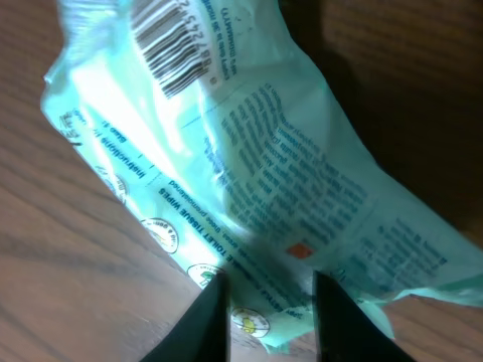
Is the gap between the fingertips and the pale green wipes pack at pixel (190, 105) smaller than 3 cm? no
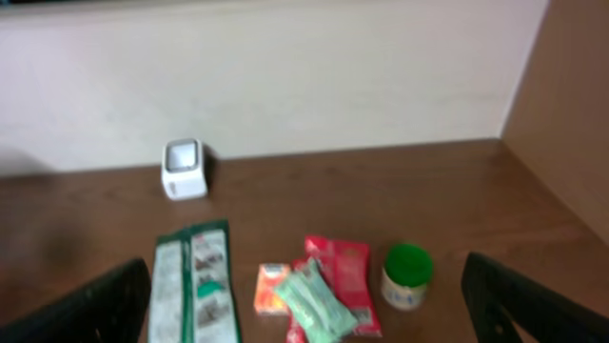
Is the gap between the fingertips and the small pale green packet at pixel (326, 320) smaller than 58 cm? yes
